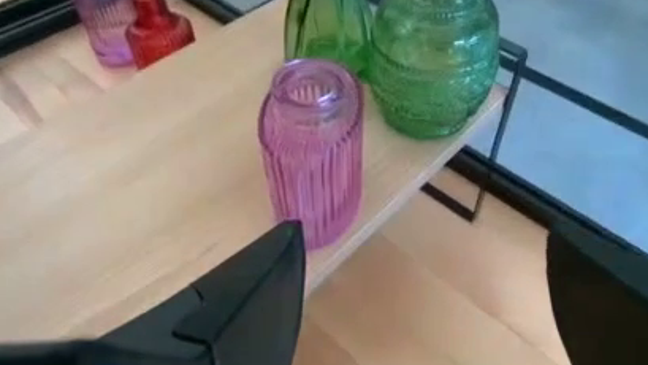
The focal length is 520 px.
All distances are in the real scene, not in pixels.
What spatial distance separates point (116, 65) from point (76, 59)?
0.050 m

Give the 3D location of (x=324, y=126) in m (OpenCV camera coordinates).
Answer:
(0.000, -0.024, 0.215)

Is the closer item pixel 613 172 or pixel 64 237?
pixel 64 237

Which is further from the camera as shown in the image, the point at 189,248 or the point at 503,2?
the point at 503,2

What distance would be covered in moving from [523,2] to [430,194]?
204.9 cm

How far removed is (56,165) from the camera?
303 millimetres

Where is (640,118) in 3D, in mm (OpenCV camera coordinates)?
(1106, -223, 1681)

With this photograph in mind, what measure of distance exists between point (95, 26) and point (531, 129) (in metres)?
1.456

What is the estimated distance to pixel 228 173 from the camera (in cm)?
29.4

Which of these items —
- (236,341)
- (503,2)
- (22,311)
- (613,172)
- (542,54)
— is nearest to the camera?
(236,341)

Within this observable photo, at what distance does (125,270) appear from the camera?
10.16 inches

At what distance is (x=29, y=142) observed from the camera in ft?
1.039

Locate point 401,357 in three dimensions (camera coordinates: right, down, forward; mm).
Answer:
(56, 125, 369)

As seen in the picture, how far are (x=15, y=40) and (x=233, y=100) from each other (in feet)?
1.367

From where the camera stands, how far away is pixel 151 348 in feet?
0.203

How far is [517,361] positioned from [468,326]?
0.137ft

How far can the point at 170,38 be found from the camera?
477 mm

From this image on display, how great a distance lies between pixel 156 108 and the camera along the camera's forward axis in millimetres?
331

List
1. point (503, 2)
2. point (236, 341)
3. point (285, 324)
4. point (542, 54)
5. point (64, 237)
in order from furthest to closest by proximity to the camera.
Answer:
point (503, 2), point (542, 54), point (64, 237), point (285, 324), point (236, 341)

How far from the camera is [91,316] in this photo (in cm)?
24.3

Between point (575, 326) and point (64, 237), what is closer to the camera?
point (575, 326)

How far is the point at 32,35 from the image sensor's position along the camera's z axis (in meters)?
0.617

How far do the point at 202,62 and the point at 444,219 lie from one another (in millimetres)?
236
